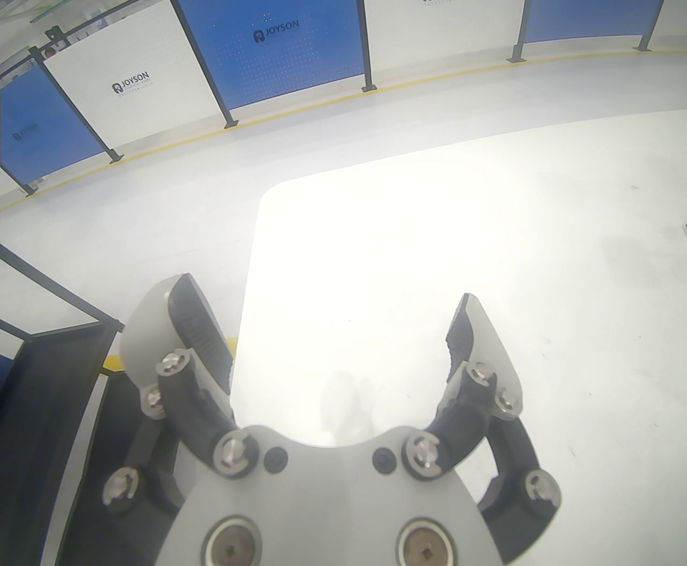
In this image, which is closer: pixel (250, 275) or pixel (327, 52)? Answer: pixel (250, 275)
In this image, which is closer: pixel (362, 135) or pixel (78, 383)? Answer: pixel (78, 383)
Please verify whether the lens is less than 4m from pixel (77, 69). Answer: yes
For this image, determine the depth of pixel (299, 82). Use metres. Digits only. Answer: 2.51
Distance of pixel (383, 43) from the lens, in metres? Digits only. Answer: 2.29
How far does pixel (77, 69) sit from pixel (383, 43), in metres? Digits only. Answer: 2.89
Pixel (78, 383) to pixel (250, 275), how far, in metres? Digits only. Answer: 0.74
